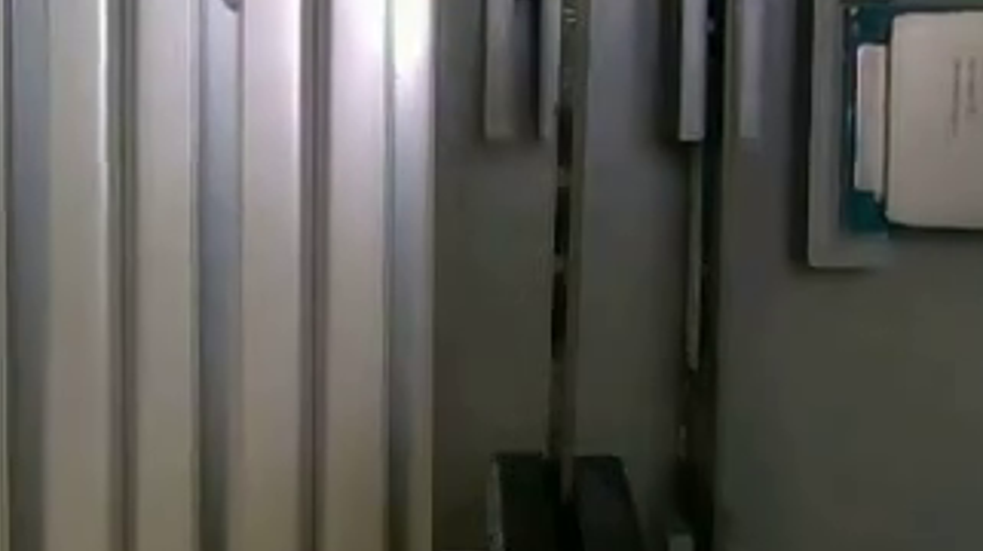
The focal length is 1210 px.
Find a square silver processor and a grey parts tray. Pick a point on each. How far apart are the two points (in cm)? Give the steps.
Square silver processor: pixel (972, 99), depth ≈ 23.3 cm
Grey parts tray: pixel (960, 417), depth ≈ 25.0 cm
Offset across the image ≈ 6.6 cm
Depth offset = 25.0 − 23.3 = 1.7 cm
Straight-line distance = √(offset across the image² + depth offset²) = √(6.6² + 1.7²) = 6.8 cm
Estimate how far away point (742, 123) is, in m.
0.221
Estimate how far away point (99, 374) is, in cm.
25.2
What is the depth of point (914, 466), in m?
0.251
